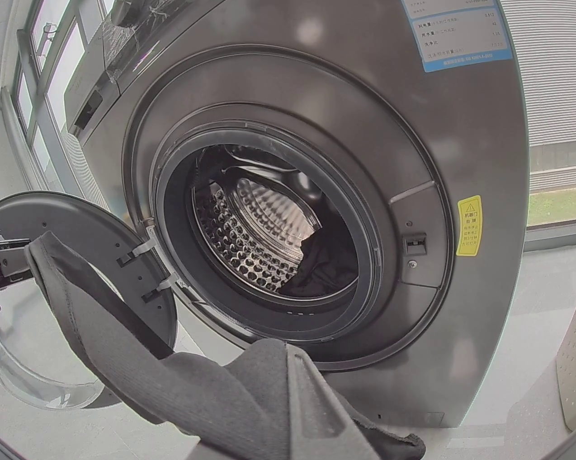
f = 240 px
How far off is the surface at (385, 388) from whoever took this picture?
[A] 83.0 centimeters
[B] 134.1 centimeters
[C] 51.3 centimeters
[D] 31.8 centimeters
D
Is the surface at (189, 195) more remote from the camera than the surface at (300, 50)?
[A] Yes
[B] No
A
In terms of distance from the camera, by what margin does the surface at (191, 32) exceed the surface at (471, 98)?
[A] 4.0 centimeters
[B] 2.0 centimeters
A
Checking: how far is the surface at (189, 195) from the surface at (191, 32)?
[A] 17.6 centimeters
[B] 25.3 centimeters
B
Let me know the depth of the surface at (446, 399).
[A] 7.3 centimeters
[B] 28.0 centimeters
[C] 14.3 centimeters
B
The surface at (106, 159) is how far from the camera?
[A] 20.8 centimeters
[B] 30.7 centimeters
[C] 45.2 centimeters
[D] 14.1 centimeters
B
What is the direct line distance between the surface at (300, 50) and the surface at (385, 388)?
[A] 44.5 centimeters
[B] 73.6 centimeters
A
